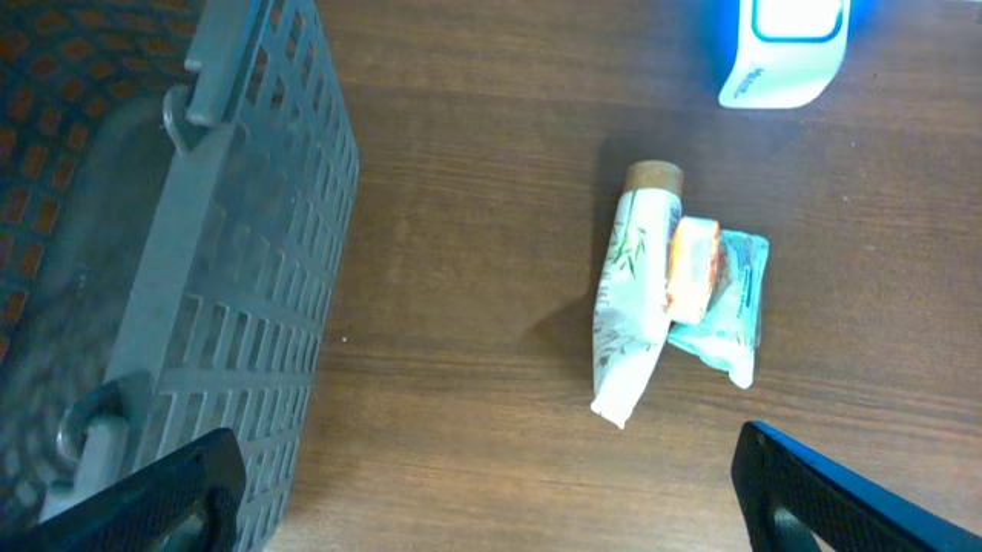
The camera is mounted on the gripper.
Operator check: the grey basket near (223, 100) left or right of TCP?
Left
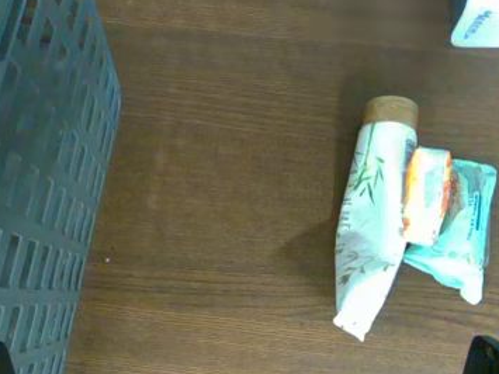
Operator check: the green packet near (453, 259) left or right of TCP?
Right
